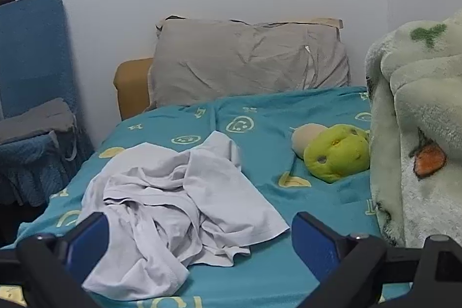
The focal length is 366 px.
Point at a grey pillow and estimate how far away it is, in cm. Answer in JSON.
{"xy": [249, 63], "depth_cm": 118.1}
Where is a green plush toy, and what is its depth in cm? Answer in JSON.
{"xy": [334, 154], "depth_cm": 62.0}
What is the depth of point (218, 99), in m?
1.165
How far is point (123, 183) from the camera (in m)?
0.558
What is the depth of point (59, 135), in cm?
115.6
